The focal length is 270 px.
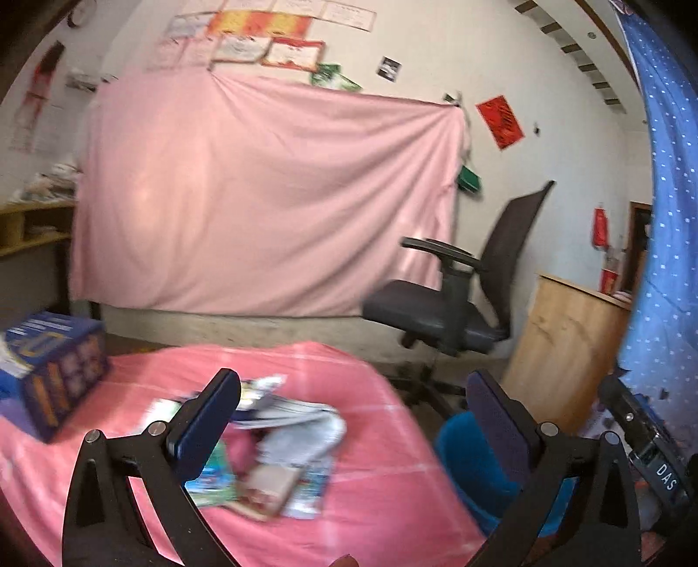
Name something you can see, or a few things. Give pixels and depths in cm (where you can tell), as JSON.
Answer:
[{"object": "blue box", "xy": [56, 367]}, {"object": "pink checked table", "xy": [380, 440], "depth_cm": 25.4}]

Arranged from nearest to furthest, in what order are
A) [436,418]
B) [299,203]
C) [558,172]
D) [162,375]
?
[162,375]
[436,418]
[299,203]
[558,172]

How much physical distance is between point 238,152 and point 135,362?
0.983 m

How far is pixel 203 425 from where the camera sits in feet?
0.230

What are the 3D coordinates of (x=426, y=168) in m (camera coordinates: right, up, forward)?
(0.371, 0.608, 1.154)

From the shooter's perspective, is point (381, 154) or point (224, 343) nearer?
point (381, 154)

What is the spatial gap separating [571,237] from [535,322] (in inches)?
67.49

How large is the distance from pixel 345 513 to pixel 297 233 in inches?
42.35

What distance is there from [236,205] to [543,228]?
76.09 inches

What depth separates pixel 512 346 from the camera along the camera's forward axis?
1667 mm

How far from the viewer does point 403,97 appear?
1.062 m

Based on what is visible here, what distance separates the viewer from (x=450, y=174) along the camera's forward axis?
1137 mm

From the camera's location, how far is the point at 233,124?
35.68 inches

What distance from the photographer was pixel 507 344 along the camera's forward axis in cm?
164.8

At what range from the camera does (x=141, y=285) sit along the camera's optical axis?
95.5cm

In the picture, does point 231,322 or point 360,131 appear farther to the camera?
point 231,322

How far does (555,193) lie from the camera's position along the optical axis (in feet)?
4.838

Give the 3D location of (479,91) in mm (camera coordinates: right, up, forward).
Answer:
(785, 1233, 1133)
